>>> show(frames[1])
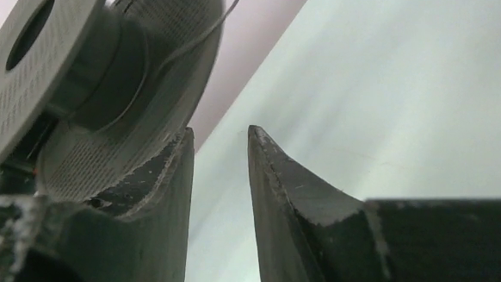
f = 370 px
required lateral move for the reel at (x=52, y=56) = left
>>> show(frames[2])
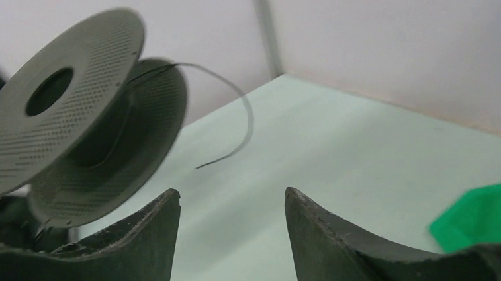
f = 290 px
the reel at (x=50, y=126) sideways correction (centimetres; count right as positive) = -13.2
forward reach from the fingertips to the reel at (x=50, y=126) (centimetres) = 6.6
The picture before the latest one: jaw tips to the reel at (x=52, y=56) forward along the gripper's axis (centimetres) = 3.5
